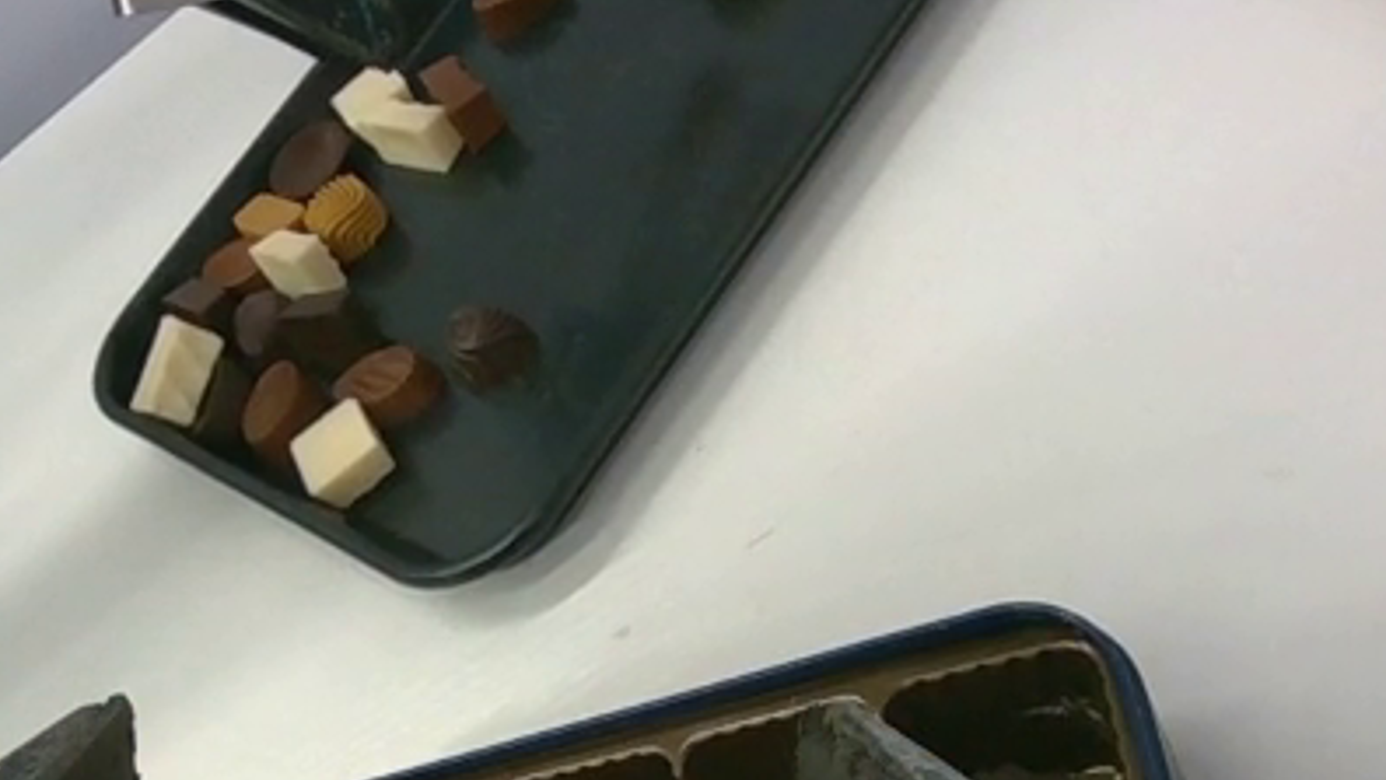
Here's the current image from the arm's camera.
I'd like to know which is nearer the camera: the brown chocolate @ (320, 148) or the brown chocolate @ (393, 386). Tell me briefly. The brown chocolate @ (393, 386), by the look of it.
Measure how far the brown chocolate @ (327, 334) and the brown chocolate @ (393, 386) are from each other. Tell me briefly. Looks like 1.6 inches.
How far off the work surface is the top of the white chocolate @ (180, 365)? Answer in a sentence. It reaches 1.3 inches.
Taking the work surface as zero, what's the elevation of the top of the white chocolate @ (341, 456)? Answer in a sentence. Its top is 0.7 inches up.
